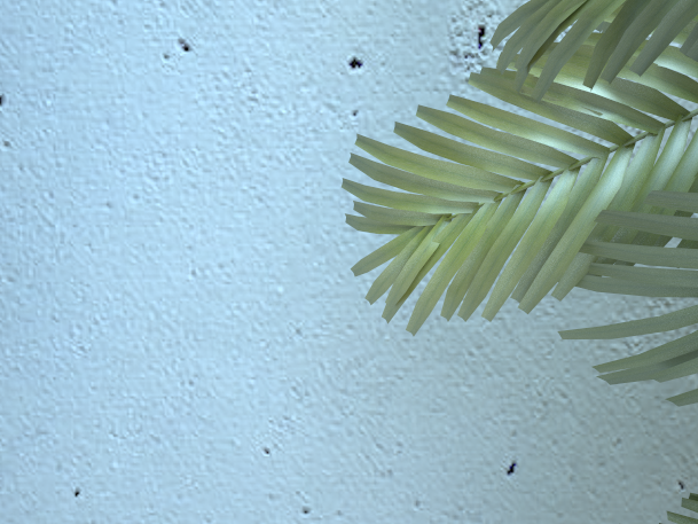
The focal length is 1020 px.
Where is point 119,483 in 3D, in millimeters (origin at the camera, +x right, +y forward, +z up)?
(-221, 964, -213)

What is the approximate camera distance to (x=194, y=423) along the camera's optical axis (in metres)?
0.97

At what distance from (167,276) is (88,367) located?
0.38 feet

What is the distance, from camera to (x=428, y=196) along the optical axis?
63cm

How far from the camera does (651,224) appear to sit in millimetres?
535

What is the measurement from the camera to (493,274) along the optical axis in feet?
2.03

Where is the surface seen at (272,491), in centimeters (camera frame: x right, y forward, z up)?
(-7, 98, -22)

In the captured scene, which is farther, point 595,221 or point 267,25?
point 267,25

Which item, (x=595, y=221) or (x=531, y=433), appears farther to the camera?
(x=531, y=433)

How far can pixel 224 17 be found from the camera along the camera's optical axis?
3.19 feet

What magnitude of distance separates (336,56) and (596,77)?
19.9 inches

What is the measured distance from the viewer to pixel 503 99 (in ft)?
1.95

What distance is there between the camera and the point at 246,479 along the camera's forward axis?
97 cm

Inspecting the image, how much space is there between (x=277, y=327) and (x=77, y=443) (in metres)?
0.22

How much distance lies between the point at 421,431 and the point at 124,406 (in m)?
0.29

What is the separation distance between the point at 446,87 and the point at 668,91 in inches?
17.8

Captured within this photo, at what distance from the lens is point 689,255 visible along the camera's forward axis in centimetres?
52

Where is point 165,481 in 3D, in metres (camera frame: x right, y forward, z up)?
(-0.18, 0.97, -0.21)

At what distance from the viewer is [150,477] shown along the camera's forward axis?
967mm

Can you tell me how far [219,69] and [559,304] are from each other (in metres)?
0.40

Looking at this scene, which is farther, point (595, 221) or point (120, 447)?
point (120, 447)
